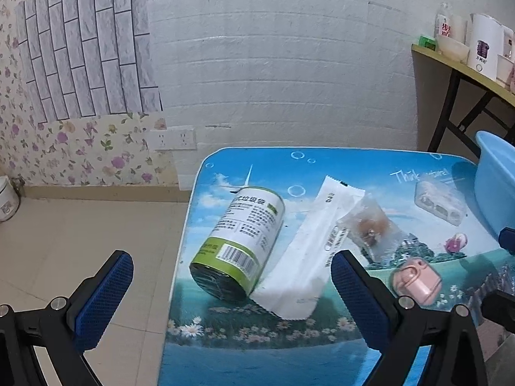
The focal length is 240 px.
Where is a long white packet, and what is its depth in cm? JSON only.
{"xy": [290, 291], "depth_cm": 15.9}
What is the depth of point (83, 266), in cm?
80.9
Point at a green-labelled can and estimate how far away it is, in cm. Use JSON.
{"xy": [228, 263], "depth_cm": 14.9}
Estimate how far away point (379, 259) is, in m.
0.185
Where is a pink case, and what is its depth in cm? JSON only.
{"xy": [414, 279], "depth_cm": 13.8}
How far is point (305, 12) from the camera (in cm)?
55.0
